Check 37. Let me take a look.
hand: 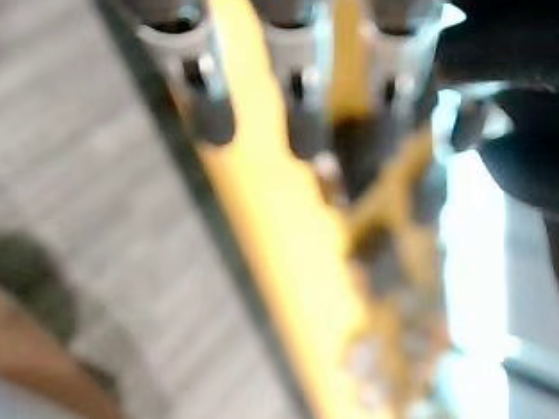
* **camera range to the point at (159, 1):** 103 millimetres
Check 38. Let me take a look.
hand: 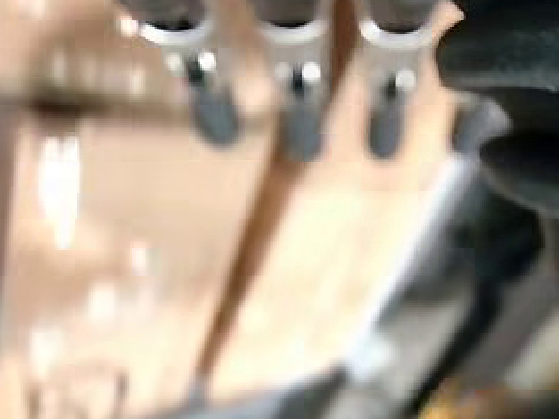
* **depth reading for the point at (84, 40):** 228 millimetres
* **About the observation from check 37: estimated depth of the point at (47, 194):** 697 millimetres
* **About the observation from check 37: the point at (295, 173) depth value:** 706 millimetres
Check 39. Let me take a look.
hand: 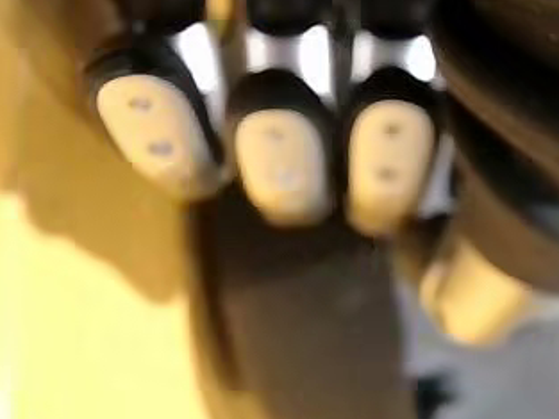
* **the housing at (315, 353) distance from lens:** 134 millimetres
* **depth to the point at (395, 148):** 93 millimetres
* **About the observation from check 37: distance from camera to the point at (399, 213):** 916 millimetres
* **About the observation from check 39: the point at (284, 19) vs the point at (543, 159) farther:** the point at (284, 19)
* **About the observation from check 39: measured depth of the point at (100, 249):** 120 millimetres
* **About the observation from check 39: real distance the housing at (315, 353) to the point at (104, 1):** 94 millimetres
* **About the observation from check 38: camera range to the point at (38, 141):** 248 millimetres
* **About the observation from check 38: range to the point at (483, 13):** 63 millimetres
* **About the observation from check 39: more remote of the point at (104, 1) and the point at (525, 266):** the point at (104, 1)
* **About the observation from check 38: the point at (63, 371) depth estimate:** 350 millimetres
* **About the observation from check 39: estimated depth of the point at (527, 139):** 59 millimetres
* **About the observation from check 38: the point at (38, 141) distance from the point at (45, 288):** 94 millimetres
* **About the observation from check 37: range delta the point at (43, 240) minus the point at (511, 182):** 634 millimetres
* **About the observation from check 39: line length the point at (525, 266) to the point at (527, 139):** 21 millimetres
